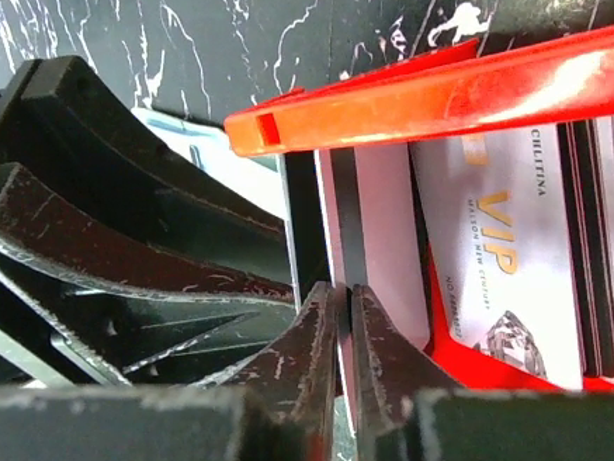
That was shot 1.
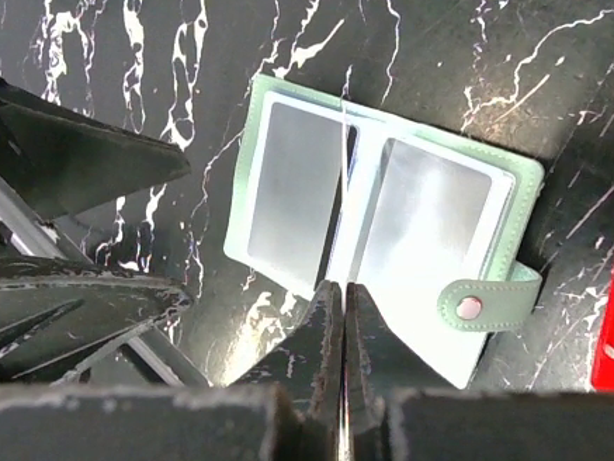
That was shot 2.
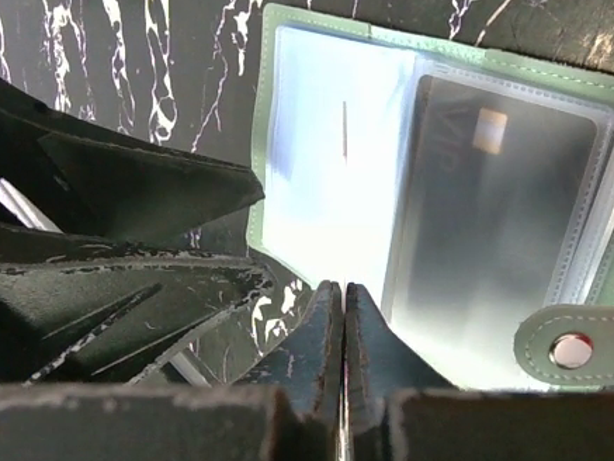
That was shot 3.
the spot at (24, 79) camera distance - 461 millimeters
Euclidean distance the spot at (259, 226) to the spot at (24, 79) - 318 millimeters
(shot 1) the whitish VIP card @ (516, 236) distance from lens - 150 millimeters
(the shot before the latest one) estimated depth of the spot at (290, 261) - 287 millimeters
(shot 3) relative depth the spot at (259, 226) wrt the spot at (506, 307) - 87 millimeters
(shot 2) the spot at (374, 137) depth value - 247 millimeters
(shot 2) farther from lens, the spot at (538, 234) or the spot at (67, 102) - the spot at (67, 102)
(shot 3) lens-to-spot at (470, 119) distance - 160 millimeters
